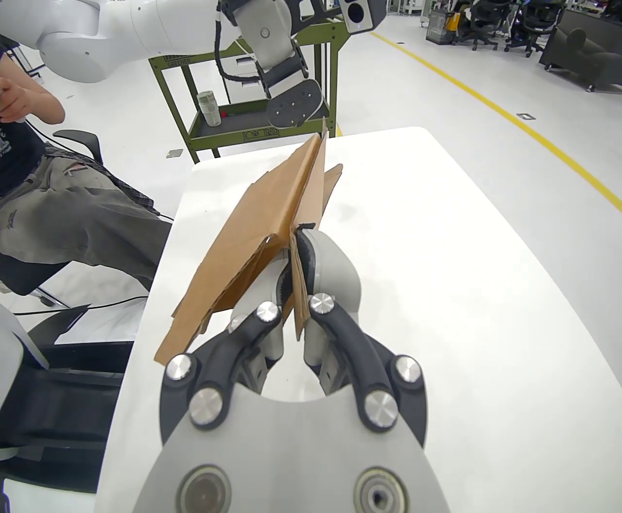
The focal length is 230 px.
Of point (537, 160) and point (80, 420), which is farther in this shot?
point (537, 160)

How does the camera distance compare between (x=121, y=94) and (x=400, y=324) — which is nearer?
(x=400, y=324)

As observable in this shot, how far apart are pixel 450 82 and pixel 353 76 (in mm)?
998

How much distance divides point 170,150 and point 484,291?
2138 mm

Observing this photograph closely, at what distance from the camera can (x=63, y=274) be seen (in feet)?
3.79

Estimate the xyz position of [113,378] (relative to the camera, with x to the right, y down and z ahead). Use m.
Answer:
(-0.497, 0.348, 0.605)

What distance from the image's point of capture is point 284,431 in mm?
55

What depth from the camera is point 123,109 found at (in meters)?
2.53

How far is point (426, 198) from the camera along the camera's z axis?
41.7cm

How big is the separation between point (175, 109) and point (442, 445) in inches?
45.00

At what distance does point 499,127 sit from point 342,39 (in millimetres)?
1646

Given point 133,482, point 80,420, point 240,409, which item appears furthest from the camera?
point 80,420

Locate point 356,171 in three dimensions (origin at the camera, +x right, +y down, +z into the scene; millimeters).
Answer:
(121, -165, 488)

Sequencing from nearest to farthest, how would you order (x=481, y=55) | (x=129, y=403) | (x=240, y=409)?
(x=240, y=409) < (x=129, y=403) < (x=481, y=55)

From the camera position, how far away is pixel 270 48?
221 mm

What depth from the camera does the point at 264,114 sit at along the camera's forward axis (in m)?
1.07

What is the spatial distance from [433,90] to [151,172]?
2.58m

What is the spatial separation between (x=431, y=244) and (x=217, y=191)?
0.44 meters

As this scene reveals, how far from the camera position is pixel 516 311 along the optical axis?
282mm

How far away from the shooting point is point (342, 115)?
193.5 centimetres

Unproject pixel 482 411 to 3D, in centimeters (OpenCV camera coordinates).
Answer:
(19.6, 17.2, 22.8)

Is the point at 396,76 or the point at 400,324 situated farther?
the point at 396,76

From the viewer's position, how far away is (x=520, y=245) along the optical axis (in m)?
0.34
